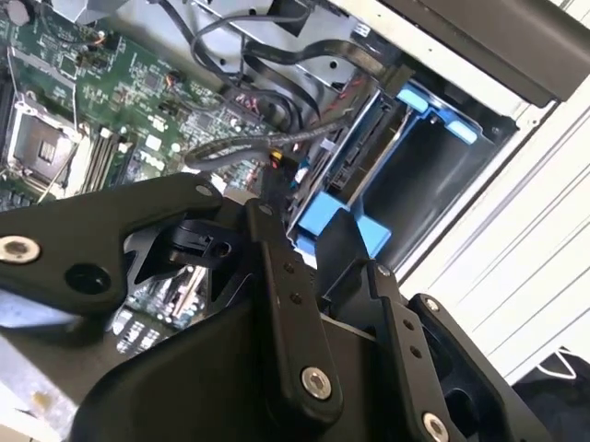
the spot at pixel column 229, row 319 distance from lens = 3.2 inches
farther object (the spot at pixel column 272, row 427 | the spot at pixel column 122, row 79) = the spot at pixel column 122, row 79
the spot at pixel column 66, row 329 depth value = 2.6 inches
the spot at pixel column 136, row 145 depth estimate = 14.2 inches
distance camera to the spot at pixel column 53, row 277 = 2.5 inches
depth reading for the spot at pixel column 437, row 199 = 9.0 inches
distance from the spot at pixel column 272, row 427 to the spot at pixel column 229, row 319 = 1.0 inches
